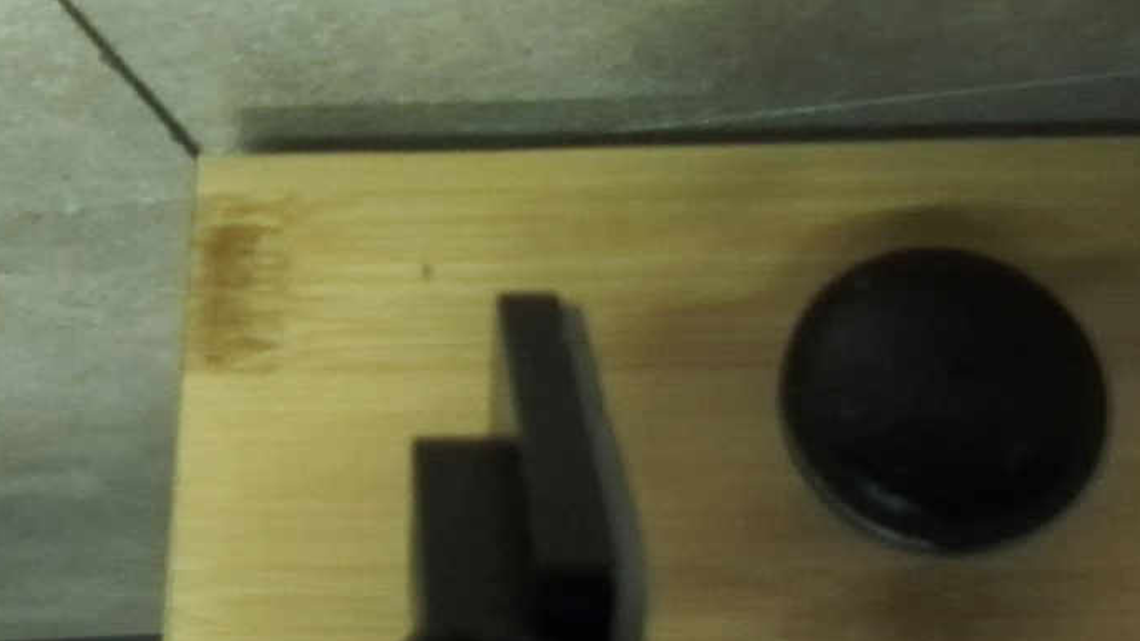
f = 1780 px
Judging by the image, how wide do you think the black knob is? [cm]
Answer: 3.4
